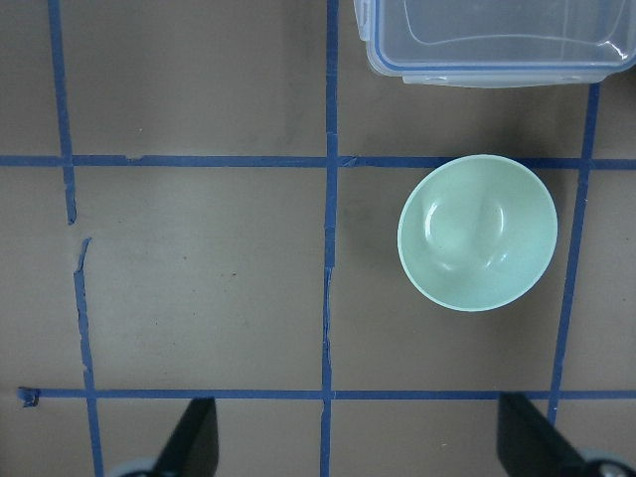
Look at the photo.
Input: How big is the sideways gap from the hand to the green bowl at <478, 226>, and which way, in millimeters? A rough figure will do. Use signs: + is right.
Output: 138
Input: Find the gripper-frame vertical offset from the pointing axis to the green bowl at <478, 226>. Measure in millimeters. A rough figure will do. Use signs: + is down.
Output: -38
Input: remaining TCP advance to the green bowl at <478, 226>, in millimeters? A rough figure will do.
Output: 288
